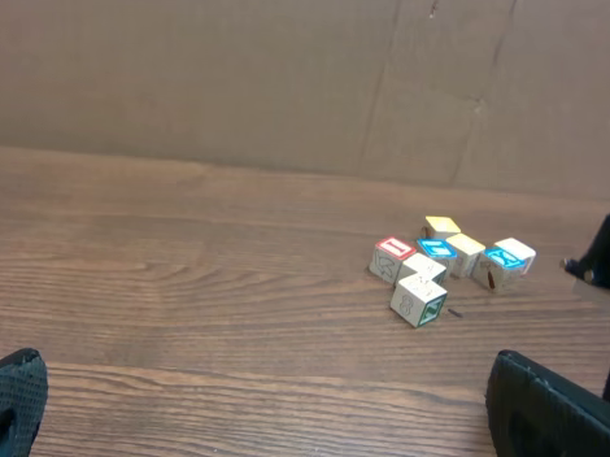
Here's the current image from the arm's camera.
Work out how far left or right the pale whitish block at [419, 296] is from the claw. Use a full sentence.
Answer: The side-to-side move that centers the gripper on the pale whitish block at [419, 296] is 0.131 metres right.
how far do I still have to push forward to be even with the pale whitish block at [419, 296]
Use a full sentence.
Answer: For the fingertips to be even with the pale whitish block at [419, 296], the arm must advance 0.217 metres.
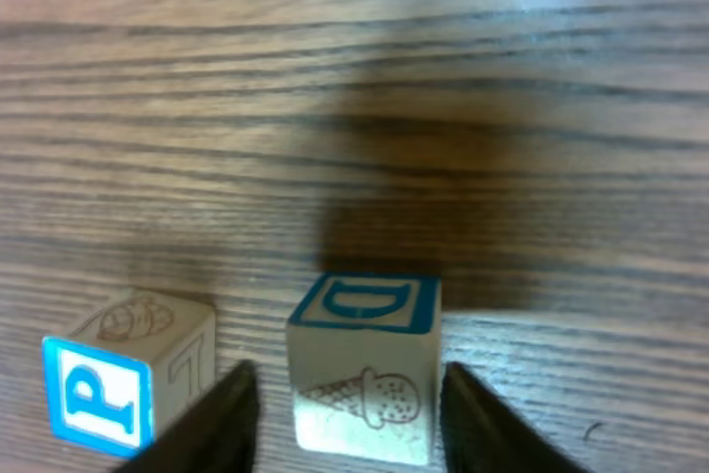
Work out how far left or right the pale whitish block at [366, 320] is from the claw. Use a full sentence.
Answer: The side-to-side move that centers the gripper on the pale whitish block at [366, 320] is 0.004 metres right.
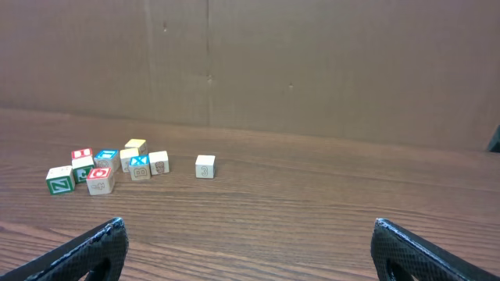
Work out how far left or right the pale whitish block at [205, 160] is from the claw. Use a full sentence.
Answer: The side-to-side move that centers the gripper on the pale whitish block at [205, 160] is 0.074 metres left.
